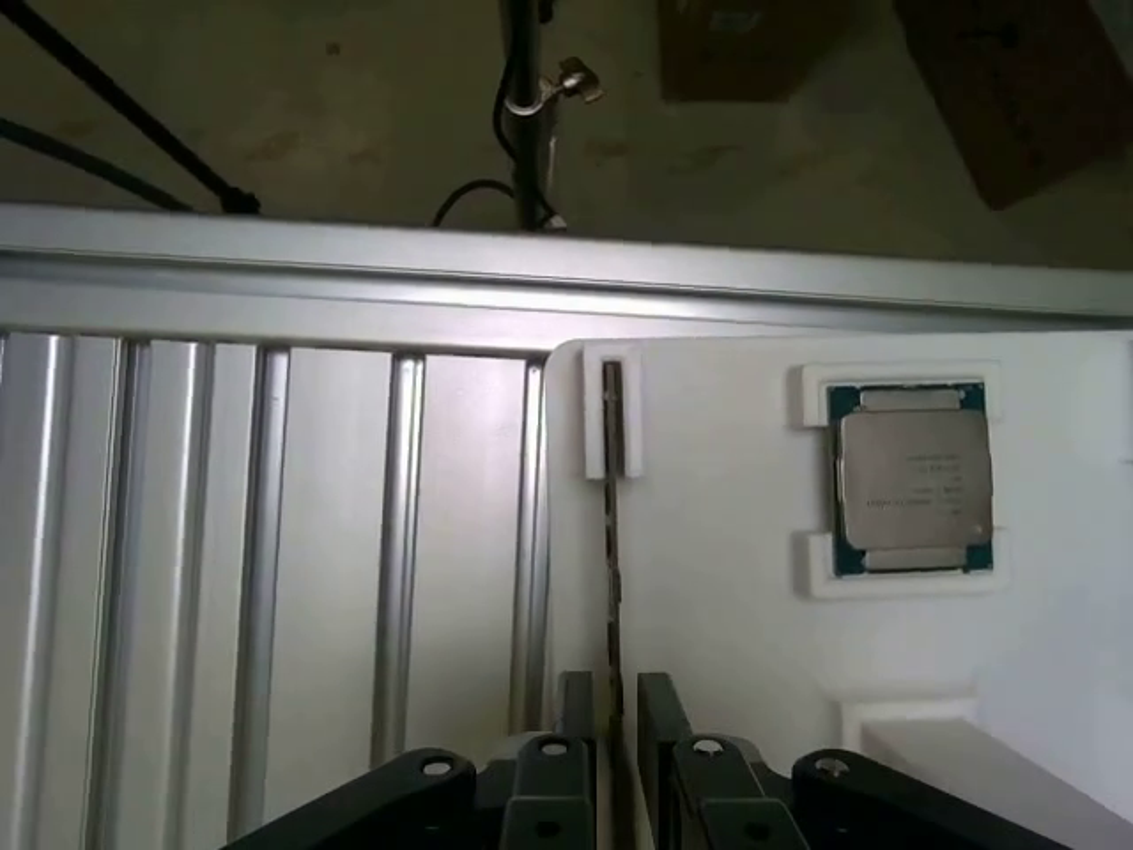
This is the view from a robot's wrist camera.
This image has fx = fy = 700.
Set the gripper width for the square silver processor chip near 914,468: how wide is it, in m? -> 0.044
